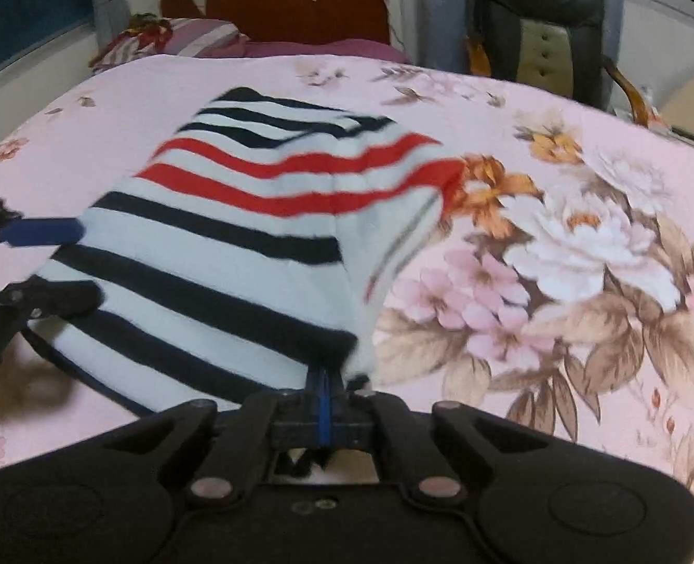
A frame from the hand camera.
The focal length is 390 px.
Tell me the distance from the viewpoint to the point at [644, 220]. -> Close to 25.5cm.
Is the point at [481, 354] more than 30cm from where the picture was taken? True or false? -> False.
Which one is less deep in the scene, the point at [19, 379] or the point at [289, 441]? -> the point at [289, 441]
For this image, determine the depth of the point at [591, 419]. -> It's about 16.8cm away.
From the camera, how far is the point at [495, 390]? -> It's roughly 18.8cm from the lens.
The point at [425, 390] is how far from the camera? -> Somewhere near 19.3cm.
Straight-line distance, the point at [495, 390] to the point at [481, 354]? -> It's about 2.3cm.
